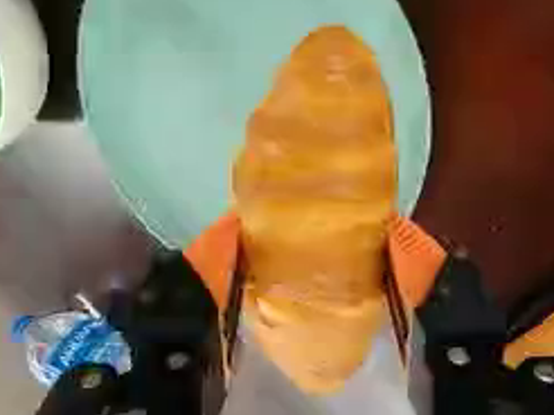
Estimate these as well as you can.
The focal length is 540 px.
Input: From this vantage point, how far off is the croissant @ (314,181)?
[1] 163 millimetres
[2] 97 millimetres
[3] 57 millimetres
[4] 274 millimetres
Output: 1
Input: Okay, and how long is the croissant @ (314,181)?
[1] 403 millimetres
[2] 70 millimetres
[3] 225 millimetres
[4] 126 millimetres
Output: 4
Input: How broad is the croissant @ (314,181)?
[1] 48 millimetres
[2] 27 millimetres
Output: 1
